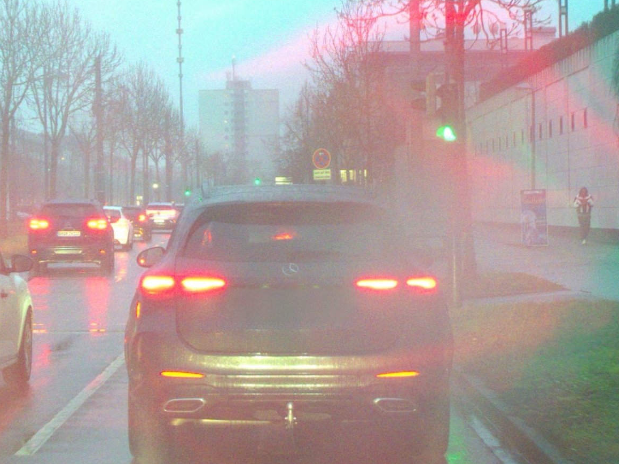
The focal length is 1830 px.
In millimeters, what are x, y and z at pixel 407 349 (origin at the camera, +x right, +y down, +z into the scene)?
(513, 612, 9575)

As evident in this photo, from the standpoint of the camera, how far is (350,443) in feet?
31.3

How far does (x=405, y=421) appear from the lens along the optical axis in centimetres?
952

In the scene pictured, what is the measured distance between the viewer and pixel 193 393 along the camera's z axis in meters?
9.53

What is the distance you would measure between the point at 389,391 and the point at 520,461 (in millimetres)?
768

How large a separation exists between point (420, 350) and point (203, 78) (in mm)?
1813

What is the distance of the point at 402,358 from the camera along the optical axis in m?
9.54

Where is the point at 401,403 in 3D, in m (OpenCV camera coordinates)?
(0.48, 0.89, 9.54)

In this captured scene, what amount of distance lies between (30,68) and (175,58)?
4915cm

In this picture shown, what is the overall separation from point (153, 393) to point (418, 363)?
139cm

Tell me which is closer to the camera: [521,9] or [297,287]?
[297,287]

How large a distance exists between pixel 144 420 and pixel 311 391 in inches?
34.6

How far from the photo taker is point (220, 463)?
31.1 ft

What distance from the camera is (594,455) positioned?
992 centimetres

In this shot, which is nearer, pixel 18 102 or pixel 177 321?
pixel 177 321

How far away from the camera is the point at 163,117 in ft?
31.5

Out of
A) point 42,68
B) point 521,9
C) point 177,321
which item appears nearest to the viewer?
point 177,321

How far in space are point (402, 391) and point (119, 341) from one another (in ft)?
4.92

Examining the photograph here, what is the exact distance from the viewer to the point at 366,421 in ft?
31.3

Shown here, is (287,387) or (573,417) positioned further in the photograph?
(573,417)

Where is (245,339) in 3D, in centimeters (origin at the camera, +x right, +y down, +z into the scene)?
(-33, 56, 952)

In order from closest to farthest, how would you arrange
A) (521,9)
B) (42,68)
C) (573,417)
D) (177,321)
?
(177,321) → (573,417) → (521,9) → (42,68)

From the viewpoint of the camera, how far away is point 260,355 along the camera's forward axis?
953 centimetres
